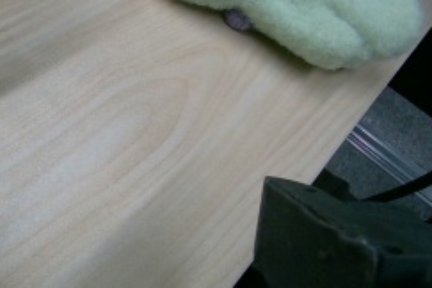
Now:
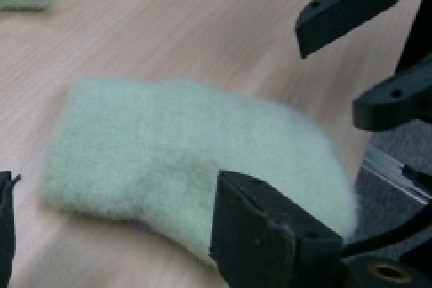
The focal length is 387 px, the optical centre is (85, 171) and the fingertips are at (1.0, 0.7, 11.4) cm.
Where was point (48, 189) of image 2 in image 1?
out of view
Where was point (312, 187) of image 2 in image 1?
out of view
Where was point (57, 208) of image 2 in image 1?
out of view
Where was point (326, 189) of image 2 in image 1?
[399, 3]
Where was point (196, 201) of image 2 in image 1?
out of view
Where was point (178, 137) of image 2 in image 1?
out of view
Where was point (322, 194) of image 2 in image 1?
[395, 5]
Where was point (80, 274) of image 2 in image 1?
[184, 44]
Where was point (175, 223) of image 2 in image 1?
[269, 6]
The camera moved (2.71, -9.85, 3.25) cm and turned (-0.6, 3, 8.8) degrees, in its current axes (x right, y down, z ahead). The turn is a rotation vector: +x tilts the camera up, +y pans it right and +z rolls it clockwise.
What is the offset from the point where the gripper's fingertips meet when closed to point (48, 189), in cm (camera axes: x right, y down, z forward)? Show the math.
Match in image 1: out of view, so can't triangulate
Estimated depth ≈ 13.9 cm
Right of the camera = (x - centre x) · depth / focal length = (48 - 85) · 13.9 / 387 = -1.3 cm
Down from the camera = (y - centre y) · depth / focal length = (189 - 171) · 13.9 / 387 = 0.6 cm
From the fingertips = (right, down, depth) - fingertips = (-1.3, 0.6, 13.9) - (1.0, 0.7, 11.4) = (-2.3, -0.1, 2.5) cm
Between the fingers? no
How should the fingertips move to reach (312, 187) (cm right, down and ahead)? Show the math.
Match in image 1: out of view, so can't triangulate
Estimated depth ≈ 13.6 cm
Right of the camera = (x - centre x) · depth / focal length = (312 - 85) · 13.6 / 387 = 8.0 cm
Down from the camera = (y - centre y) · depth / focal length = (187 - 171) · 13.6 / 387 = 0.6 cm
From the fingertips = (right, down, depth) - fingertips = (8.0, 0.6, 13.6) - (1.0, 0.7, 11.4) = (7.0, -0.1, 2.2) cm
Between the fingers? no
